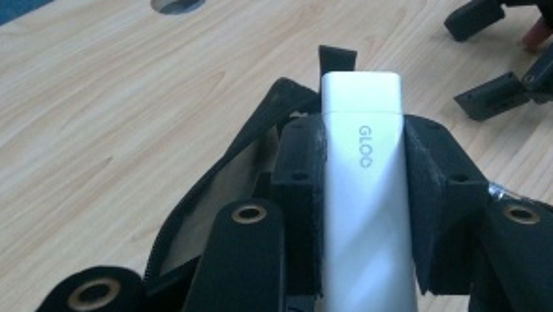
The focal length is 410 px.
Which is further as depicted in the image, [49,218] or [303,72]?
[303,72]

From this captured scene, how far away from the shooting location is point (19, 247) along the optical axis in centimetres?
24.2

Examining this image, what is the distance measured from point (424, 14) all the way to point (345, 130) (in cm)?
27.7

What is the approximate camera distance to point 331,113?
4.13 inches

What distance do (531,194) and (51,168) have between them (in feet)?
0.962

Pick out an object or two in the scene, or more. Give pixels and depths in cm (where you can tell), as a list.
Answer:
- white glue stick (363, 194): 9.5 cm
- black pouch (215, 194)

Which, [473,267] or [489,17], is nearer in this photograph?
[473,267]

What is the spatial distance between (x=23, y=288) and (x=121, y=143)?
95mm

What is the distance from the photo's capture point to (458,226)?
74mm

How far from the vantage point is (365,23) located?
0.328 metres

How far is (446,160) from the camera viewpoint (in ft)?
0.258

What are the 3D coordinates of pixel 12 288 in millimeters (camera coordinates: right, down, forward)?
(-134, 68, 228)

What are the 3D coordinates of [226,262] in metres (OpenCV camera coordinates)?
(-0.007, 0.016, 0.064)

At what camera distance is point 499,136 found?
25.2 centimetres

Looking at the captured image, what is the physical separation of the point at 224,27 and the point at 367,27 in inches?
4.65

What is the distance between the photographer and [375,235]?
0.092 meters

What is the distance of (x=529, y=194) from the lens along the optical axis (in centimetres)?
22.6

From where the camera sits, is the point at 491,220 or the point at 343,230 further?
the point at 343,230
